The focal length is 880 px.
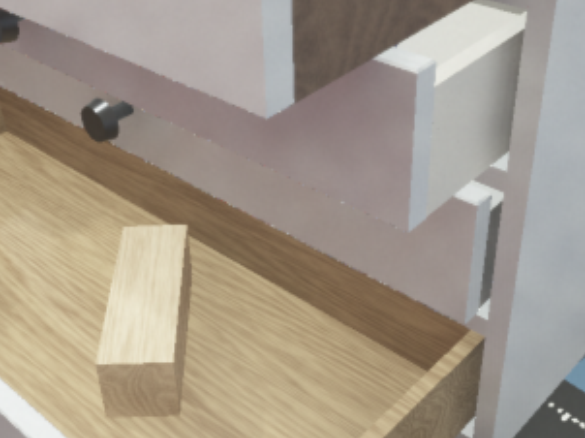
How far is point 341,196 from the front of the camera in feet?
1.202

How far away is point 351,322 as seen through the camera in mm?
551

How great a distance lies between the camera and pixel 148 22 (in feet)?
0.887

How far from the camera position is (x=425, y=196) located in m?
0.350

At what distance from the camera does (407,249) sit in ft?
1.424
